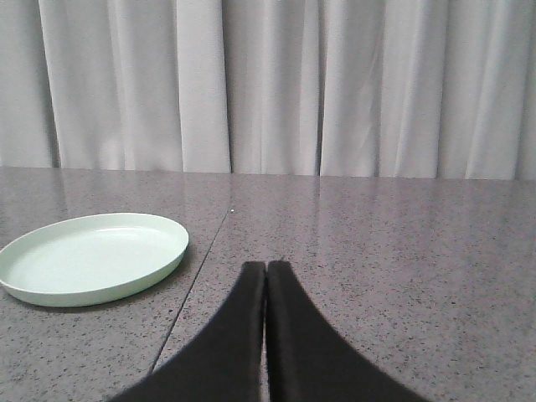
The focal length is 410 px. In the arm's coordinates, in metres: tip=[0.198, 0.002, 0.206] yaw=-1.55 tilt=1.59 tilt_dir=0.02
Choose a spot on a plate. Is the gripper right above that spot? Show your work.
Plate: pixel (93, 258)
Going straight down, the gripper lands: below the picture
Error right in the picture ≈ -0.187 m
Error up in the picture ≈ 0.294 m
Picture right, in the arm's axes = (cos(yaw), sin(yaw)) = (cos(-1.55), sin(-1.55)) = (0.021, -1.000)
Picture up, in the arm's axes = (-sin(yaw), cos(yaw)) = (1.000, 0.021)
Move = error right × picture right + error up × picture up = -0.187 × (0.021, -1.000) + 0.294 × (1.000, 0.021) = (0.290, 0.193) m
Goal = tip + move = (0.198, 0.002) + (0.290, 0.193) = (0.488, 0.195) m
Length of the move = √(0.290² + 0.193²) = 0.348 m
Lined up (within 0.02 m)? 0.348 ≥ 0.02, so no
